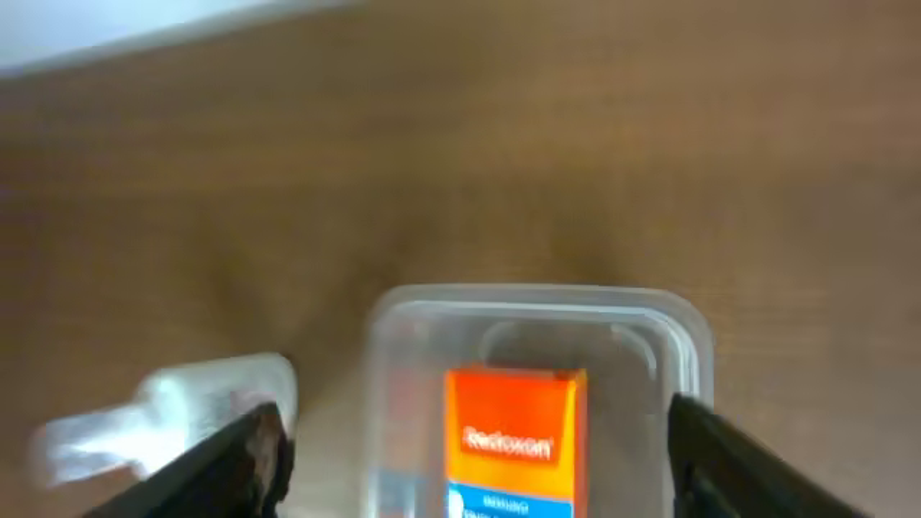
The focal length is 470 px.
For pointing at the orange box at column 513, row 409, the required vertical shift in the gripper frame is down.
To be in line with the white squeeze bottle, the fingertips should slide 0.156 meters left.
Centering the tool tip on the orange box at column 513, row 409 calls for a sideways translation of 0.023 meters right.
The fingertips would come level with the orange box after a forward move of 0.077 meters.
